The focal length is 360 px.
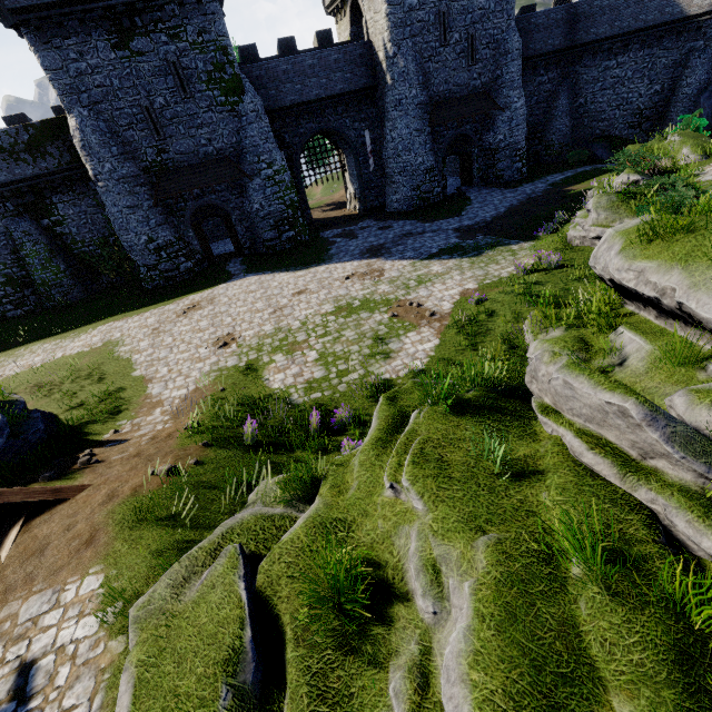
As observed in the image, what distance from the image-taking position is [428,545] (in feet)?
13.3

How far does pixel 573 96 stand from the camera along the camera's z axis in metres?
29.8

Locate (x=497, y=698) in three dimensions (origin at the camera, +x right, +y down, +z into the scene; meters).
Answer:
(1.09, 2.62, 2.72)

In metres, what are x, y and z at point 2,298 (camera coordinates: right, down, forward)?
(-24.85, -4.03, 25.05)

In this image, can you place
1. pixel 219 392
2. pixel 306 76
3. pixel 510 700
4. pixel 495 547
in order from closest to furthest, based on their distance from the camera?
pixel 510 700
pixel 495 547
pixel 219 392
pixel 306 76

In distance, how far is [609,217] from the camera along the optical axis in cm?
1275

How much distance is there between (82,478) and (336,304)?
10.8 m

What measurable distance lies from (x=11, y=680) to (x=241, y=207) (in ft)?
82.6

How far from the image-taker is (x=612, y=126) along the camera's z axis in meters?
29.3

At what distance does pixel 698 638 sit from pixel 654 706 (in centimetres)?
82

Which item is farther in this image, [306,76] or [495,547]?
[306,76]

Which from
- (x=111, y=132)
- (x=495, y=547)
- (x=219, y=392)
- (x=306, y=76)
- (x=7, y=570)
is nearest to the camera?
(x=495, y=547)

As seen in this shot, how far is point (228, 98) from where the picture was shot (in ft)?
71.2

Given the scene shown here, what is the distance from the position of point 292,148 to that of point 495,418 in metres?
27.9

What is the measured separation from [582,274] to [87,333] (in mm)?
23628

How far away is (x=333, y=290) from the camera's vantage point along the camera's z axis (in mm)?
17219

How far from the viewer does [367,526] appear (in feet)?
15.8

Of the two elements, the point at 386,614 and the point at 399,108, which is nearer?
the point at 386,614

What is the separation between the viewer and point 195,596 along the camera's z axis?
4438mm

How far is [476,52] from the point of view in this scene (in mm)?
25312

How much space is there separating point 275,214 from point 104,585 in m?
24.0

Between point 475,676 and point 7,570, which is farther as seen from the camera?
point 7,570

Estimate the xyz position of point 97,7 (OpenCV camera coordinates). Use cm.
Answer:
(-1299, -1751, 1788)
